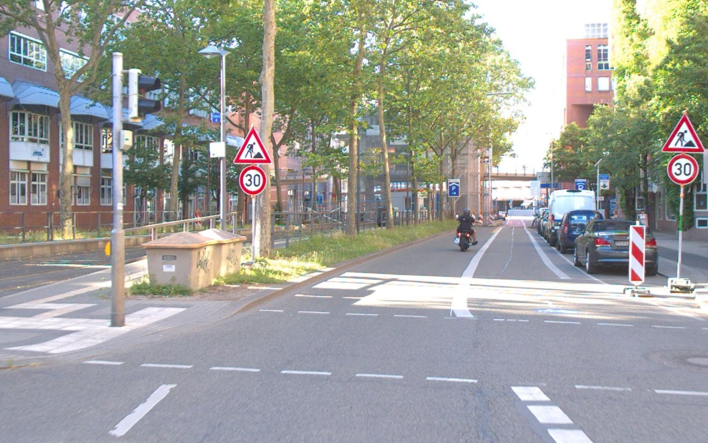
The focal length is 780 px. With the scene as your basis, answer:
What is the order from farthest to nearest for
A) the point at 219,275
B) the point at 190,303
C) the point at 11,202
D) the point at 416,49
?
1. the point at 11,202
2. the point at 416,49
3. the point at 219,275
4. the point at 190,303

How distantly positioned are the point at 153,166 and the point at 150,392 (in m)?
53.9

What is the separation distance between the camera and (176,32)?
43.9 metres

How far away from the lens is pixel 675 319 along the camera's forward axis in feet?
37.2

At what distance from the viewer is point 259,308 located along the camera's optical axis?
12.2 m

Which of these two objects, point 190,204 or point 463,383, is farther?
point 190,204

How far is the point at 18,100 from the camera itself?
50554mm

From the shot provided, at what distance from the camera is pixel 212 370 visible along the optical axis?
7585 mm

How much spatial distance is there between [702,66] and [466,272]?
13212 millimetres

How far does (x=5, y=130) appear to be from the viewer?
50450mm

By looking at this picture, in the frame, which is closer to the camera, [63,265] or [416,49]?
[63,265]

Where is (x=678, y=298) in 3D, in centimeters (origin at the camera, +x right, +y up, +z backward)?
(605, -136, -1433)

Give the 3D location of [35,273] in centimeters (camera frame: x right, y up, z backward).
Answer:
(-761, -118, -1922)

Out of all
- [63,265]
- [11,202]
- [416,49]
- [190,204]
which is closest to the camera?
[63,265]

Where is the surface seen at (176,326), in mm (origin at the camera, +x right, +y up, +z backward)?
(-2245, -1266, -10109)

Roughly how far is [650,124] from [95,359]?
85.9ft

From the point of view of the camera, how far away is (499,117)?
75.0m

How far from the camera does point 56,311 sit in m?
11.4

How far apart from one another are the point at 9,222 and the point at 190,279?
1662 inches

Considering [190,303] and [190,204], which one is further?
[190,204]

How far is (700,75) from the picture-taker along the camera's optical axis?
82.8 feet

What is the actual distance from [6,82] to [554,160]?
48.9m

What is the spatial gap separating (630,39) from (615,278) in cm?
4533
